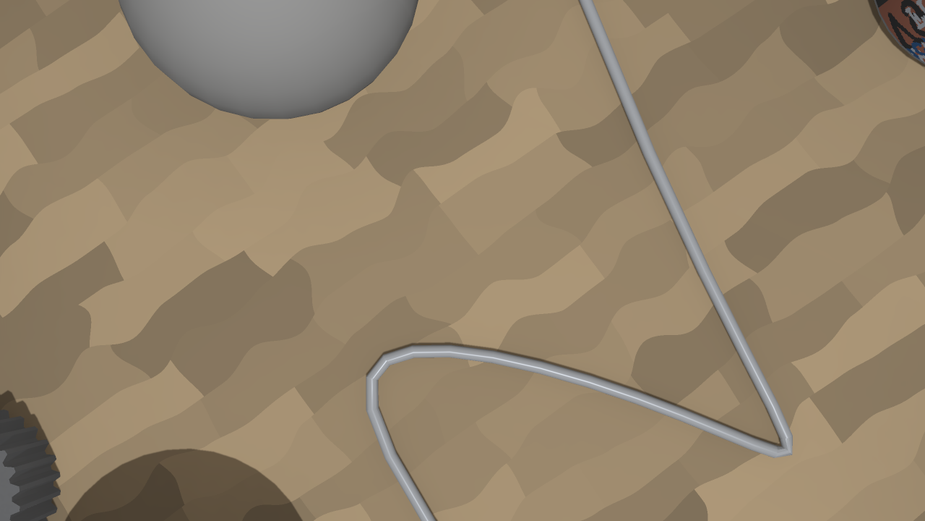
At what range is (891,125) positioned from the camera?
247 millimetres

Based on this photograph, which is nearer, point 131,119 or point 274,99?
point 274,99

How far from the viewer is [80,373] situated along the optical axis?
24.2 centimetres

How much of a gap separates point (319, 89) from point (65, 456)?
0.375ft

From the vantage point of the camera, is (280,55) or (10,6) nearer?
(280,55)

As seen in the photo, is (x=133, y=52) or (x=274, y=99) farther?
(x=133, y=52)

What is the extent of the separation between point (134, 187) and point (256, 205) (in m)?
0.031

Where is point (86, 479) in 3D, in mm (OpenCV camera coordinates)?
(-93, 54, 240)

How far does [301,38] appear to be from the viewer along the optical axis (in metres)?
0.192

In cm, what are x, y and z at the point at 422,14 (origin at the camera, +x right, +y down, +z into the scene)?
(-1.0, -6.3, 24.9)

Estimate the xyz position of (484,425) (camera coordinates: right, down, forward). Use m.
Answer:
(0.005, 0.041, 0.241)

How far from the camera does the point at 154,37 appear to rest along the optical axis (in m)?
0.197

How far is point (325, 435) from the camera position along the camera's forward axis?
24.1cm

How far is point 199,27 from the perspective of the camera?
19.0 cm

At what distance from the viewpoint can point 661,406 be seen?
238 millimetres

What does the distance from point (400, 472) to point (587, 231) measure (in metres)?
0.076

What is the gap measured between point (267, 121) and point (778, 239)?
5.22 inches

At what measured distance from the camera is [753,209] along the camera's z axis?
0.245 meters

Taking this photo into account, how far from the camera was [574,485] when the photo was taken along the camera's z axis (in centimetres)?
24.0
